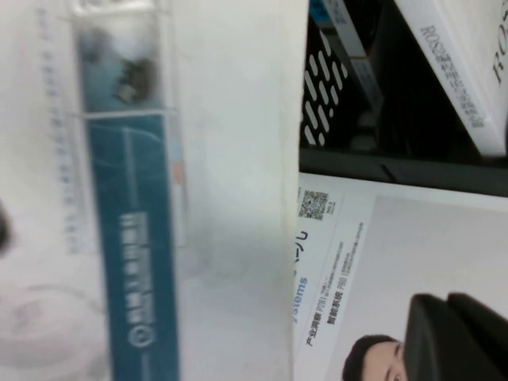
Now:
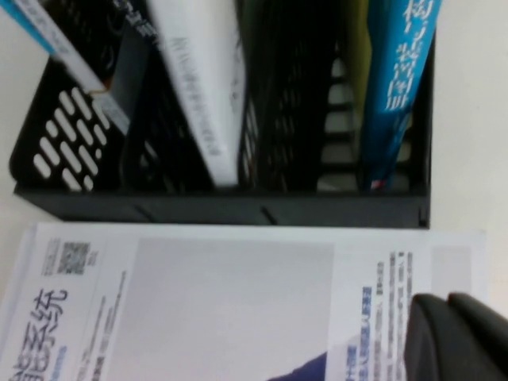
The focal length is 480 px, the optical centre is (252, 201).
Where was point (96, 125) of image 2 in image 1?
[332, 86]
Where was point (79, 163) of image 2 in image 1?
[316, 120]
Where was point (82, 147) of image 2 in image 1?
[320, 106]
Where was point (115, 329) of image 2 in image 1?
[351, 270]
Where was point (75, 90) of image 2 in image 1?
[320, 53]
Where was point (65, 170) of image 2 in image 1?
[306, 126]
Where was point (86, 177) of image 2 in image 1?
[320, 134]
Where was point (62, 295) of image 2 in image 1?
[303, 235]
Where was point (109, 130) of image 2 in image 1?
[342, 91]
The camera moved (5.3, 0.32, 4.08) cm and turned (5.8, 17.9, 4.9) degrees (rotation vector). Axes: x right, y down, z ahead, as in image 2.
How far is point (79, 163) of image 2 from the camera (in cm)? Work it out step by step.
Match in image 1: (316, 120)
Lens distortion: small
Corrected for the turn = (316, 120) rotated by (-5.8, -17.9, -4.9) degrees = (160, 170)
Shift in x = 160 − 79 = 81 px
Pixels from centre = 160 − 252 = -92 px
Depth = (focal length × move right − pixels from centre × move ahead) / shift = (480 × 5.3 − (-92) × 4.08) / 81 = (2544 − (-375.36)) / 81 = 2919.36 / 81 = 36.0 cm
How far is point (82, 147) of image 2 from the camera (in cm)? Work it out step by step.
Match in image 1: (320, 106)
Lens distortion: small
Corrected for the turn = (320, 106) rotated by (-5.8, -17.9, -4.9) degrees = (163, 157)
Shift in x = 163 − 82 = 81 px
Pixels from centre = 163 − 252 = -89 px
Depth = (focal length × move right − pixels from centre × move ahead) / shift = (480 × 5.3 − (-89) × 4.08) / 81 = (2544 − (-363.12)) / 81 = 2907.12 / 81 = 35.9 cm
